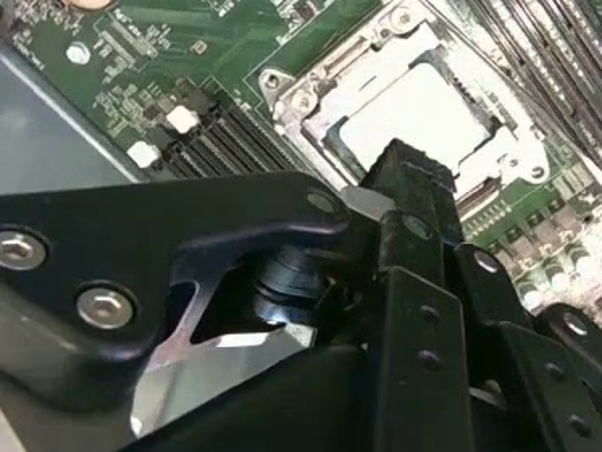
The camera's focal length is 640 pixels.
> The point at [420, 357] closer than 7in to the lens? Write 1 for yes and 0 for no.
1
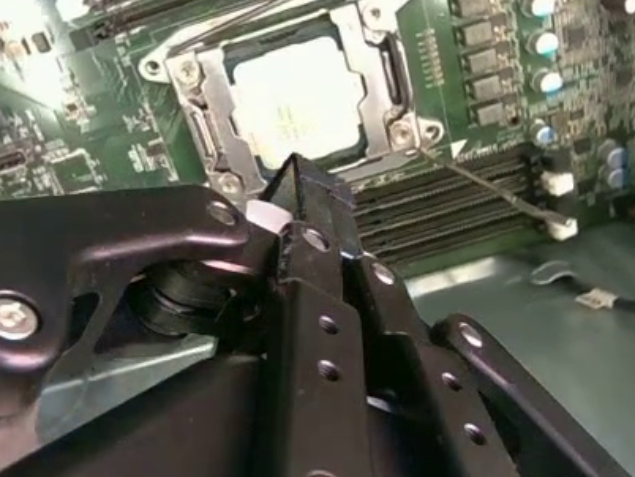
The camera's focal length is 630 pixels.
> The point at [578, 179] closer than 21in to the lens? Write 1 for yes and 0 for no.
1
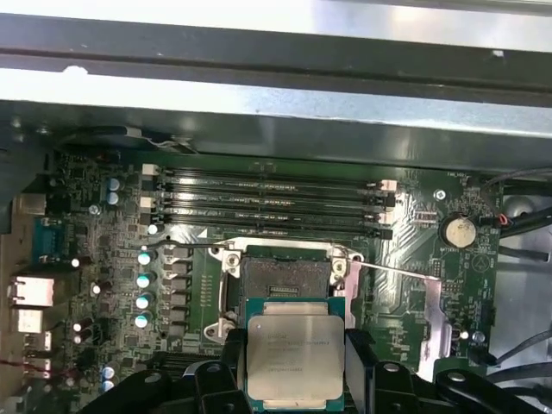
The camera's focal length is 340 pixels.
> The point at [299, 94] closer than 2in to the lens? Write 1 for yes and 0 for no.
0
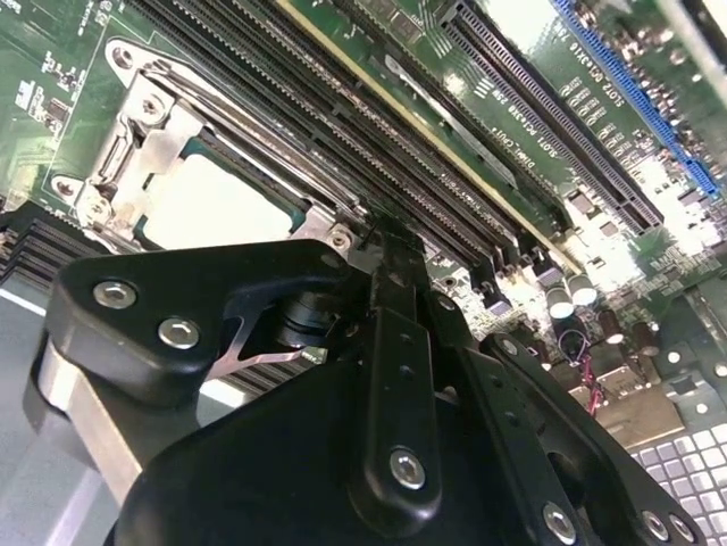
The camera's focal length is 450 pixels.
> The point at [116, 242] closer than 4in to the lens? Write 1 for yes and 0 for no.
0
